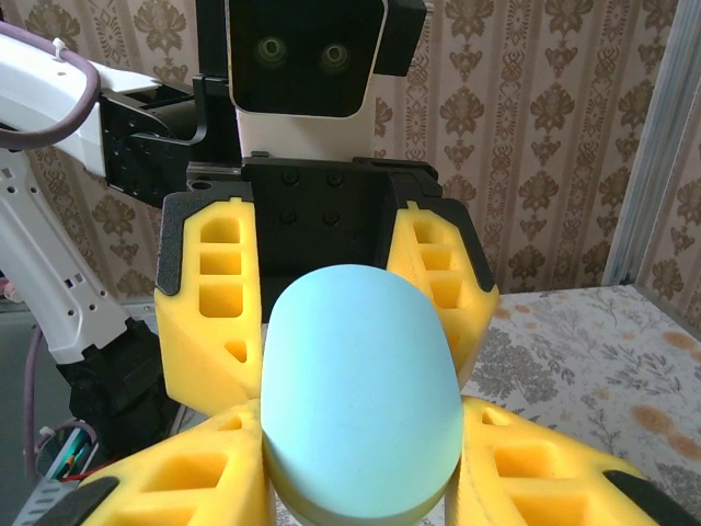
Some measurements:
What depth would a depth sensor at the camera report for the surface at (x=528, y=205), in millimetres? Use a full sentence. Along the camera's viewing axis, the surface at (x=528, y=205) is 737 mm out.
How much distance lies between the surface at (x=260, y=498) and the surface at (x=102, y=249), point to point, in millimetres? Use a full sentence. The distance separating the surface at (x=260, y=498) and the surface at (x=102, y=249) is roughly 782 mm.
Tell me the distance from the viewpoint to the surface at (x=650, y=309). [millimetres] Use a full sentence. Looking through the camera, the surface at (x=650, y=309) is about 670 mm away.
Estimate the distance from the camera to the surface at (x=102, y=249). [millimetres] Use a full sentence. From the lens, the surface at (x=102, y=249) is about 721 mm away.
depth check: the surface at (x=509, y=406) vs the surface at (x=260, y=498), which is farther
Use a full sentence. In this photo, of the surface at (x=509, y=406) and the surface at (x=260, y=498), the more distant one is the surface at (x=509, y=406).
